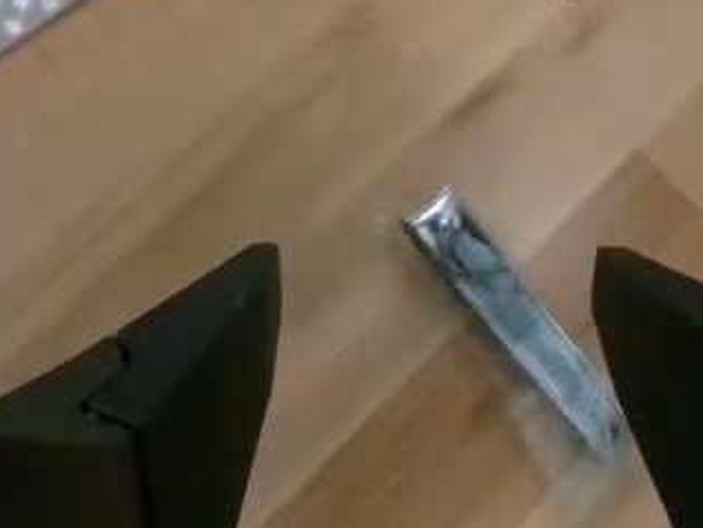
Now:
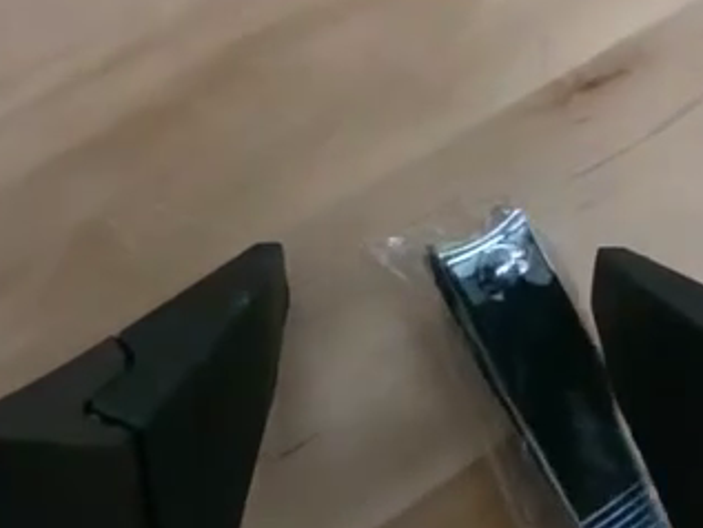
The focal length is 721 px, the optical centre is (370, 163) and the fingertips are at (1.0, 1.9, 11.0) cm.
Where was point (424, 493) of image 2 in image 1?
[420, 365]
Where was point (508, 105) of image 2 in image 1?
[434, 122]
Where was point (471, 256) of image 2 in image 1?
[425, 218]
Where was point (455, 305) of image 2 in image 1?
[422, 249]
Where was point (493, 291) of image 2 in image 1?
[442, 237]
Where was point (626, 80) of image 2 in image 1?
[501, 95]
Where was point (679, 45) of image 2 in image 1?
[531, 63]
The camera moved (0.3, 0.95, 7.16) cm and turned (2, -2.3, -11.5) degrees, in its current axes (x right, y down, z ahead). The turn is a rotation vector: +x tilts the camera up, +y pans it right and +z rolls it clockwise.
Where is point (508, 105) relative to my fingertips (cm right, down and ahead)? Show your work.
Same point in image 1: (434, 122)
Lens distortion: small
Without the rotation = (434, 122) rotated by (-2, 2.3, 11.5) degrees = (467, 163)
Disparity in y = 163 − 105 = 58 px
Pixels from centre = 163 − 163 = 0 px
Depth = (focal length × move down − pixels from centre × move ahead) ÷ disparity = (721 × 0.95 − 0 × 7.16) ÷ 58 = (684.95 − 0) ÷ 58 = 684.95 ÷ 58 = 11.8 cm
Right of the camera = (x − centre x) × depth ÷ focal length = (508 − 370) × 11.8 ÷ 721 = 2.3 cm
Down from the camera = (y − centre y) × depth ÷ focal length = (105 − 163) × 11.8 ÷ 721 = -0.9 cm
From the fingertips = (right, down, depth) − fingertips = (2.3, -0.9, 11.8) − (1.0, 1.9, 11.0) = (1.3, -2.8, 0.8) cm
If I closed now, would that point be between the fingertips? no
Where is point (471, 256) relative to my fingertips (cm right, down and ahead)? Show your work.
Same point in image 1: (425, 218)
Lens distortion: small
Without the rotation = (425, 218) rotated by (-2, 2.3, 11.5) degrees = (440, 256)
Disparity in x = 440 − 471 = -31 px
Pixels from centre = 440 − 370 = 70 px
Depth = (focal length × move right − pixels from centre × move ahead) ÷ disparity = (721 × 0.3 − 70 × 7.16) ÷ (-31) = (216.3 − 501.2) ÷ (-31) = -284.9 ÷ (-31) = 9.2 cm
Right of the camera = (x − centre x) × depth ÷ focal length = (471 − 370) × 9.2 ÷ 721 = 1.3 cm
Down from the camera = (y − centre y) × depth ÷ focal length = (256 − 163) × 9.2 ÷ 721 = 1.2 cm
From the fingertips = (right, down, depth) − fingertips = (1.3, 1.2, 9.2) − (1.0, 1.9, 11.0) = (0.3, -0.7, -1.8) cm
If I closed now, would that point be between the fingertips? maybe
